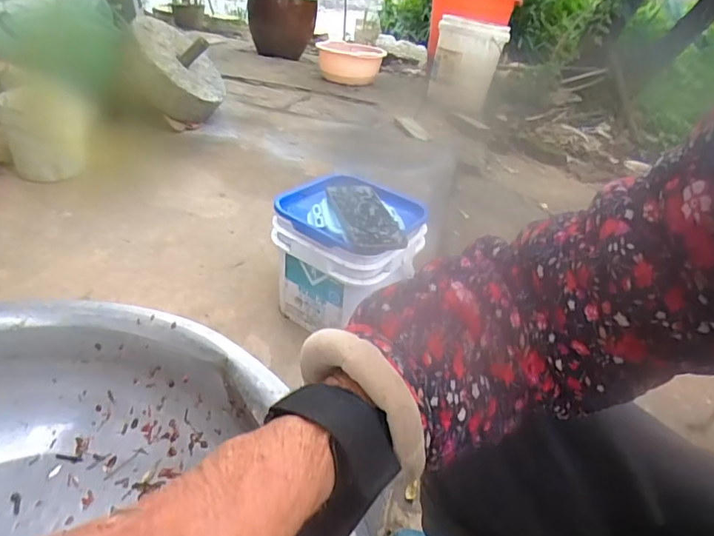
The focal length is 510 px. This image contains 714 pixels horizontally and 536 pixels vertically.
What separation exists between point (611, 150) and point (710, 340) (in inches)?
93.98

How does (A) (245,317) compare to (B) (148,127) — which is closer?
(A) (245,317)

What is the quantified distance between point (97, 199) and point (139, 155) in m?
0.224

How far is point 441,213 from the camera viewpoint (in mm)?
1377

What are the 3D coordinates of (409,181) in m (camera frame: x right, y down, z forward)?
(0.149, -0.250, 1.460)

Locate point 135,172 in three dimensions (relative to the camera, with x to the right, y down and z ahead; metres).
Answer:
(-0.548, -0.235, 1.232)

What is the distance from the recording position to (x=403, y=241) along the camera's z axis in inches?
30.03

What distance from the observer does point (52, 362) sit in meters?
0.603

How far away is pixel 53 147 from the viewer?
1176 mm

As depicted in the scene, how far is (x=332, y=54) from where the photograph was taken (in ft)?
7.624

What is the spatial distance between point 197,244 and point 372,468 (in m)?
0.905

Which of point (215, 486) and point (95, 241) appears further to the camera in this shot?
point (95, 241)

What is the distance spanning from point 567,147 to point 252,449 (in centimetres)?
235.7

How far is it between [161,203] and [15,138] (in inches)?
15.05

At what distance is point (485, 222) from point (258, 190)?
0.659 m

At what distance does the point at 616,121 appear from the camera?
2501 millimetres

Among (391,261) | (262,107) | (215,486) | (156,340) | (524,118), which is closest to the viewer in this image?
(215,486)

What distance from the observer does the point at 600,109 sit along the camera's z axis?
2488mm

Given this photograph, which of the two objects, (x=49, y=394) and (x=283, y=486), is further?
(x=49, y=394)

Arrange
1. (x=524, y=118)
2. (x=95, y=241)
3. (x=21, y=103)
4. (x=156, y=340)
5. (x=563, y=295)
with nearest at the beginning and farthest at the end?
1. (x=563, y=295)
2. (x=156, y=340)
3. (x=95, y=241)
4. (x=21, y=103)
5. (x=524, y=118)

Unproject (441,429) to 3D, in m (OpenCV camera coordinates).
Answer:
(0.039, 0.076, 0.243)

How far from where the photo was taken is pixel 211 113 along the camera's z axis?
5.032 ft

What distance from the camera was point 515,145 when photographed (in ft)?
6.907
